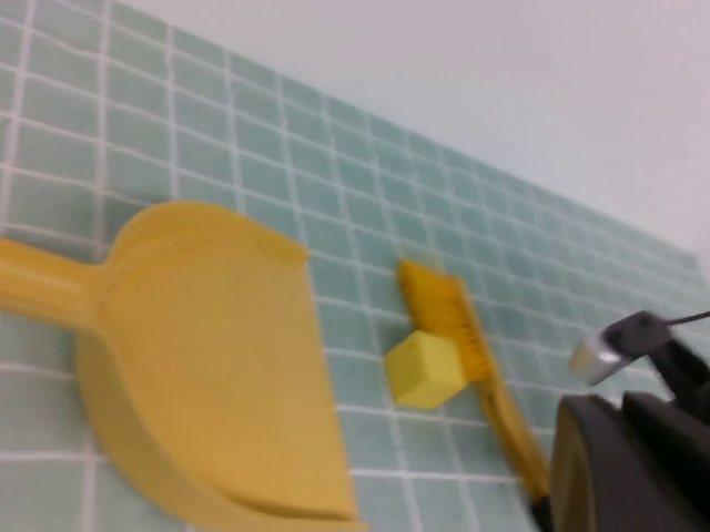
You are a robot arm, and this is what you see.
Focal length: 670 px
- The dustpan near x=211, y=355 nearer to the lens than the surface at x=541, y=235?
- Yes
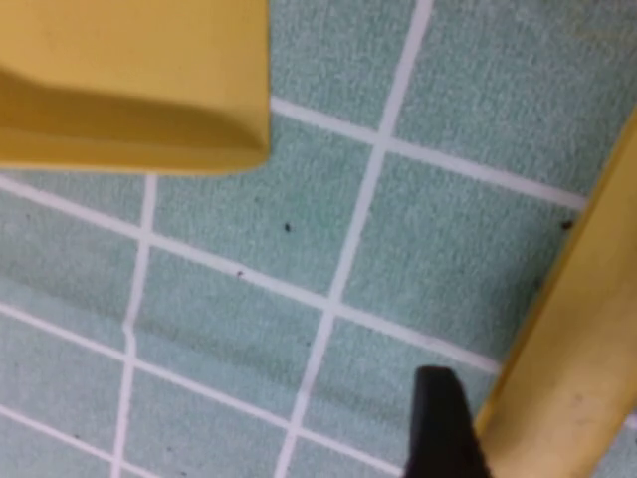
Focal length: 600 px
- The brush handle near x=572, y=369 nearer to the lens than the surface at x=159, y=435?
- Yes
